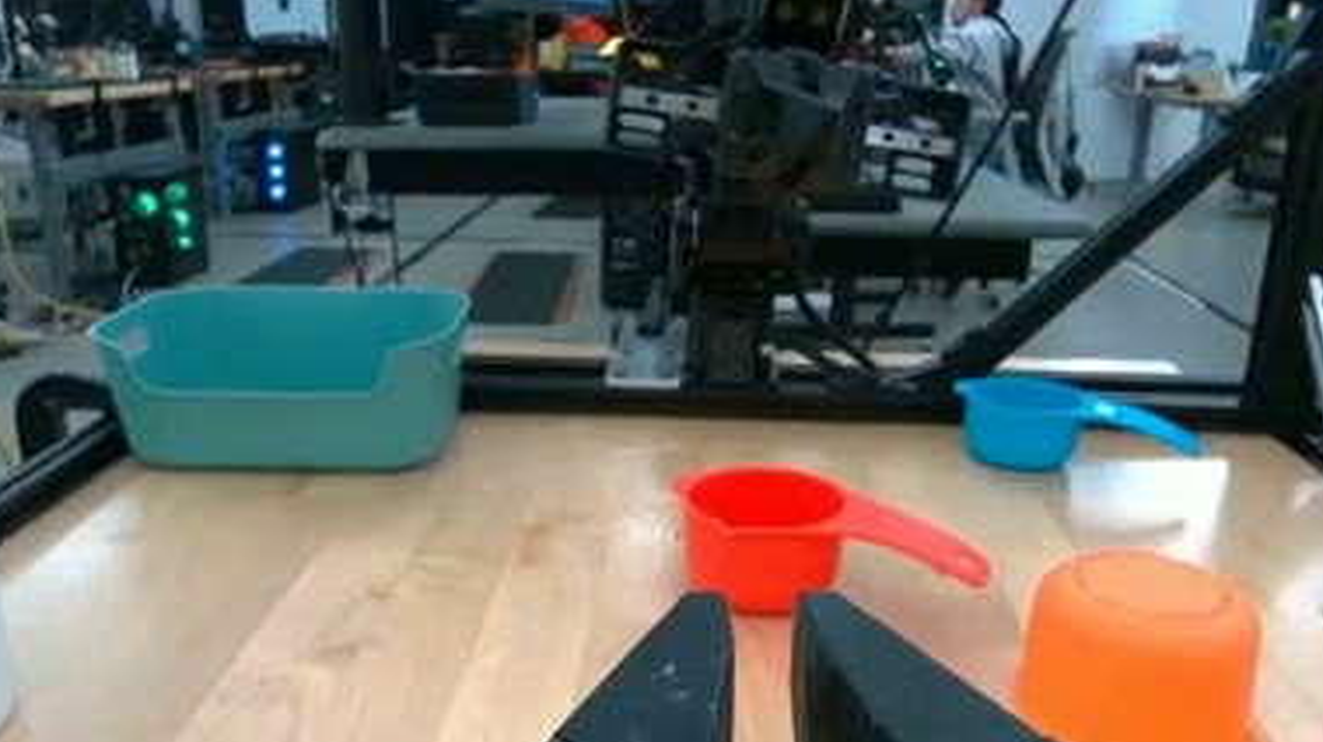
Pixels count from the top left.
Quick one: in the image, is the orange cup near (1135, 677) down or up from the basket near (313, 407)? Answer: down
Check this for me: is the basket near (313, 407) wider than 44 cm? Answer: no
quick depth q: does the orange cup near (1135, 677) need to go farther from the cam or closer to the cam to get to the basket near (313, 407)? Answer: farther
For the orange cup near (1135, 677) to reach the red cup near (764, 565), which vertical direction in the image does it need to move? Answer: up
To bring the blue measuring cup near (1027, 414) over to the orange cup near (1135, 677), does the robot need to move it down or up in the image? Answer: down
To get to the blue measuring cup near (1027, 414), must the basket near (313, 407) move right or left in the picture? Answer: right
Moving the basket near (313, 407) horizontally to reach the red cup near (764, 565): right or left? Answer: right
